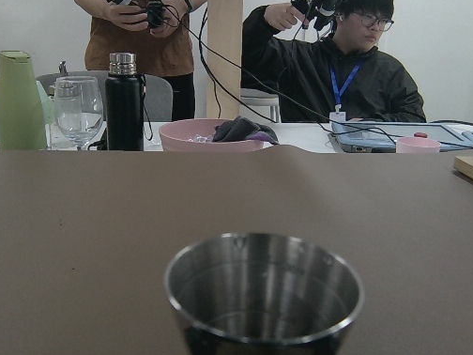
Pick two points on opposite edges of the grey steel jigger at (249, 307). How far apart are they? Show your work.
True span ≈ 7.7 cm
Edges: (174, 307), (360, 307)
Span in pixels = 360 − 174 = 186 px
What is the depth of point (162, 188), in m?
0.487
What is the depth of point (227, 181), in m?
0.511
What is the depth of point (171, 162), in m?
0.579
